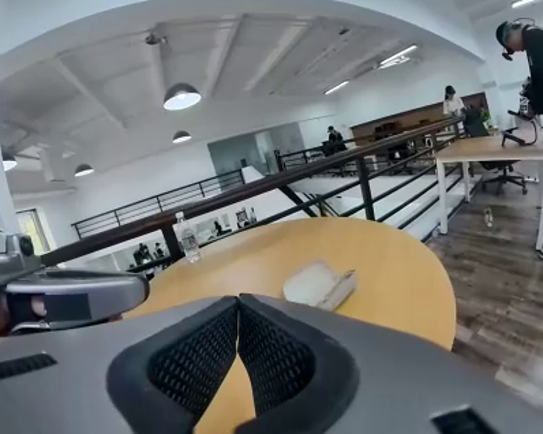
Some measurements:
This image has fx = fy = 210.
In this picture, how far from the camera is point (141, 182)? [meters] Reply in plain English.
Measured from the camera, point (141, 182) is 5.80 m away.
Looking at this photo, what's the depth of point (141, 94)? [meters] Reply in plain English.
Relative to the camera, point (141, 94) sits at a depth of 4.08 m.
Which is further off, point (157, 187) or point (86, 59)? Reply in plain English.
Looking at point (157, 187) and point (86, 59), the one further back is point (157, 187).
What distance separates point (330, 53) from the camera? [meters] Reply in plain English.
Point (330, 53) sits 4.85 m from the camera.
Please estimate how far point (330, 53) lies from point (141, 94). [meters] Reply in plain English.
Point (141, 94) lies at a distance from point (330, 53) of about 5.40 m.
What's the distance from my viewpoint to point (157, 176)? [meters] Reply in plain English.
The scene depth at point (157, 176) is 5.98 m.
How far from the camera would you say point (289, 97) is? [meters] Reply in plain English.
Seen from the camera, point (289, 97) lies at a depth of 7.04 m.
